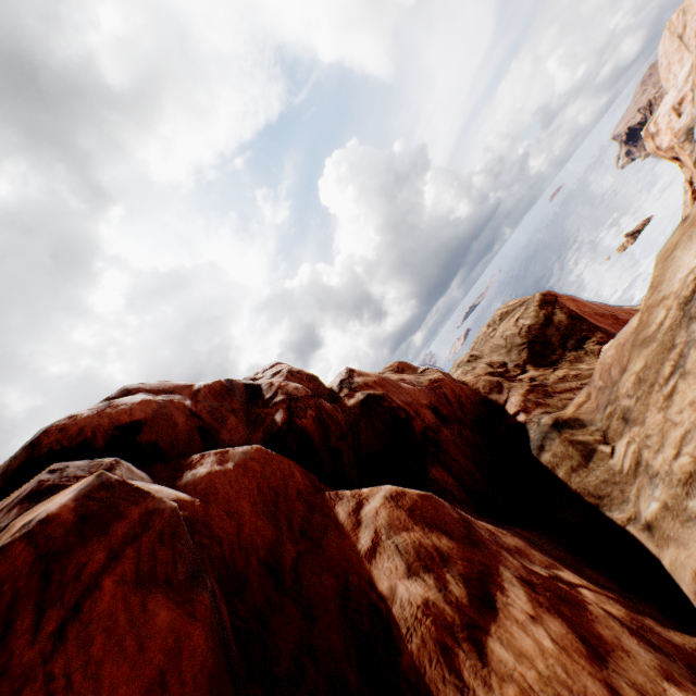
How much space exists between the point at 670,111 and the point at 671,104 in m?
0.52

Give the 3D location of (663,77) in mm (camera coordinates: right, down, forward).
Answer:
(51859, -44361, 57125)

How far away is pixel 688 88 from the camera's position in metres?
25.5

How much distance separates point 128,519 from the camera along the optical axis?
331 centimetres

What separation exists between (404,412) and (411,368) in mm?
8695

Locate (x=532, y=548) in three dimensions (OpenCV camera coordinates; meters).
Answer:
(3.45, 3.75, 6.50)

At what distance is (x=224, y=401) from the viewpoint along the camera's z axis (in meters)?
9.56

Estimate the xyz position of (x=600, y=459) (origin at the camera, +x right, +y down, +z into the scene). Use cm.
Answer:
(644, 284, 886)

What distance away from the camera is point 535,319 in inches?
695

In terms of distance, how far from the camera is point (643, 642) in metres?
4.18

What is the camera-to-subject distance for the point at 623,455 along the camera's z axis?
8.11 metres

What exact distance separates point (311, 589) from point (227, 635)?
65.6 inches

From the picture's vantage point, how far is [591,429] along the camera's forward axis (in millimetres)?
9758

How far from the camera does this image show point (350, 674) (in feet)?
13.1

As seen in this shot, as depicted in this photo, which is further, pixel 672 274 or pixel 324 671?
pixel 672 274

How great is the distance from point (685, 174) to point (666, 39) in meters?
21.9

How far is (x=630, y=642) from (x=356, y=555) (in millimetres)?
3456

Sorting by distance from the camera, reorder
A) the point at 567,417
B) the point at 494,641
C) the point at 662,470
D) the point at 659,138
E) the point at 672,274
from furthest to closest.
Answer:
the point at 659,138, the point at 567,417, the point at 672,274, the point at 662,470, the point at 494,641

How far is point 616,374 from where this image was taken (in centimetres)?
945

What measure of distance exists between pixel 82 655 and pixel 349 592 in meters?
3.25

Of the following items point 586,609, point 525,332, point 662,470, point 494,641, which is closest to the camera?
point 494,641

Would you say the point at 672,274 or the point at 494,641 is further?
the point at 672,274

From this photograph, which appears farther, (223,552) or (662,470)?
(662,470)
